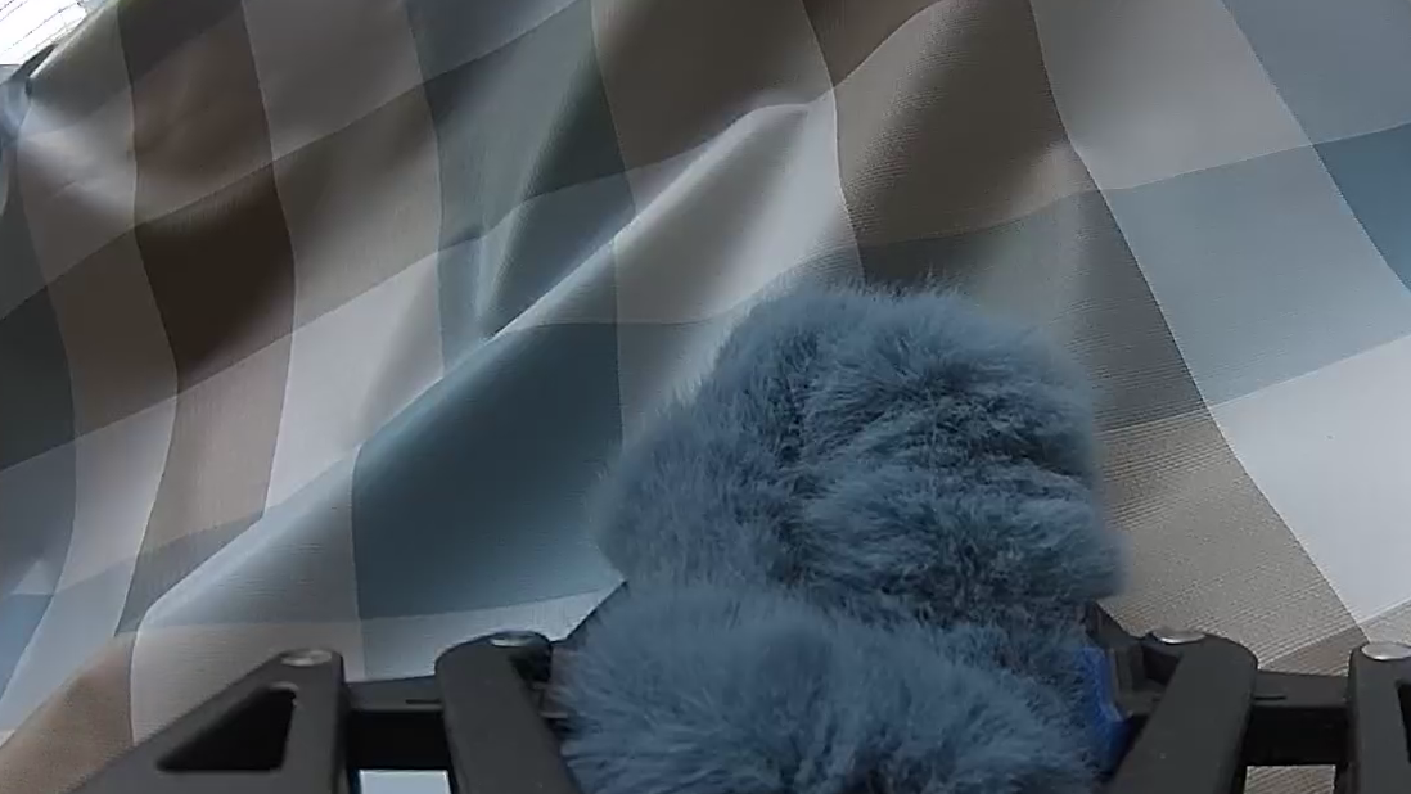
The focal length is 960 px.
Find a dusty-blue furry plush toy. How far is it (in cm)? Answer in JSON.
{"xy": [864, 550], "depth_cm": 12.6}
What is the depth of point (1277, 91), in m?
0.23
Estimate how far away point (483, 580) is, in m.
0.19
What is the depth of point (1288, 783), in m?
0.11
